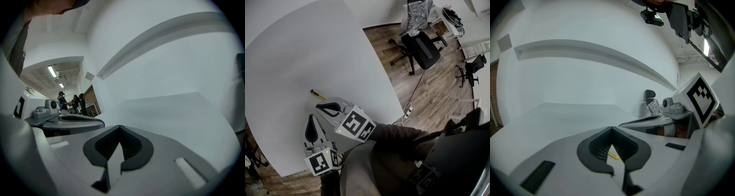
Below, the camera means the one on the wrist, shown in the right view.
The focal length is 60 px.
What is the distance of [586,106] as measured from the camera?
67.2cm

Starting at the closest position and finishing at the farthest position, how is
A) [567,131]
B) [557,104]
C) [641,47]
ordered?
[567,131] < [557,104] < [641,47]

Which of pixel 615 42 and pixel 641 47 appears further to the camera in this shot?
pixel 641 47

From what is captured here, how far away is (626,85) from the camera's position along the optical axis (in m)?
0.93

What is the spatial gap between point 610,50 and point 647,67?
2.247 feet

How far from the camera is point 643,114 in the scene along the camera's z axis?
128.9cm

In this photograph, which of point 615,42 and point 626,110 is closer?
point 615,42

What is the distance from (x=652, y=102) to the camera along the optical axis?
1082 mm

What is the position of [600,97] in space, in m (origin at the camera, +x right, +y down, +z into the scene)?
(-0.165, -0.011, 0.793)

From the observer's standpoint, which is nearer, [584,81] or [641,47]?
[584,81]

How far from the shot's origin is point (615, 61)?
774 mm

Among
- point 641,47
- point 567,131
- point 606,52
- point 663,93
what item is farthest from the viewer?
point 663,93

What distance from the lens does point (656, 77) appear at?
1253 mm

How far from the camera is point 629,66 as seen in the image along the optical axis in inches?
34.75

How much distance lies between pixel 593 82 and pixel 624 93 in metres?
0.48

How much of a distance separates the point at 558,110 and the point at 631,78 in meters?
1.03

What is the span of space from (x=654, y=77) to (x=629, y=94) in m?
0.80

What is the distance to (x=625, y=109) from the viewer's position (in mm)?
1030

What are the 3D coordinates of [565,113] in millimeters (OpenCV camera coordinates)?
(-392, 125, 424)

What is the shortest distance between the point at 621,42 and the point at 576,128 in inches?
39.04

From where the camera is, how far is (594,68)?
0.69 meters

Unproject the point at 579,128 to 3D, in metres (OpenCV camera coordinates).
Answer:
(-0.189, 0.177, 0.302)

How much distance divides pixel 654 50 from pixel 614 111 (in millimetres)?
1395
